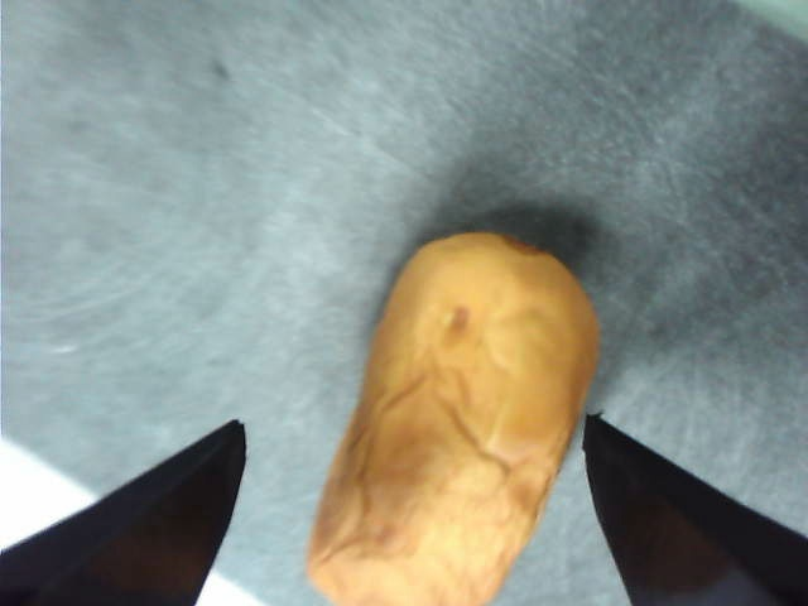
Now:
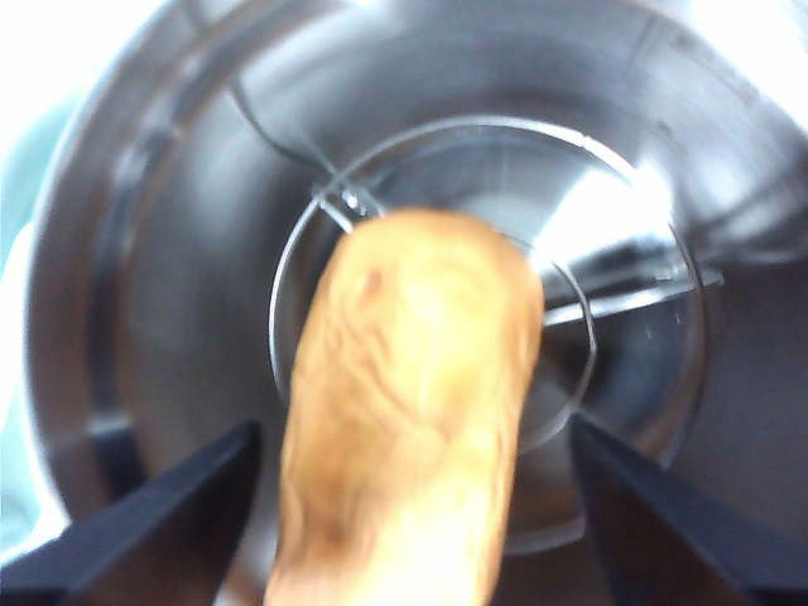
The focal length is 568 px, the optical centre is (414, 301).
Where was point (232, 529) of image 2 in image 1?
on the gripper
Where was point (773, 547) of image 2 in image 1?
on the gripper
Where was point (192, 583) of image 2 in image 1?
on the gripper
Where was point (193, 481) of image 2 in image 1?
on the gripper
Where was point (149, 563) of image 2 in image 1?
on the gripper
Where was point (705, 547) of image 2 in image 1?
on the gripper
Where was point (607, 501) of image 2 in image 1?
on the gripper
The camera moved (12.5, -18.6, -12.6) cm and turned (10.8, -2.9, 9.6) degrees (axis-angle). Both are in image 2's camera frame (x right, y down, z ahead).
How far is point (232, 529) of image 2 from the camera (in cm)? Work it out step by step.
Same point in image 1: it moves with the camera, so can't triangulate
Depth ≈ 10.8 cm
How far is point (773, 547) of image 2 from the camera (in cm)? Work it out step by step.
Same point in image 1: it moves with the camera, so can't triangulate
Depth ≈ 7.3 cm
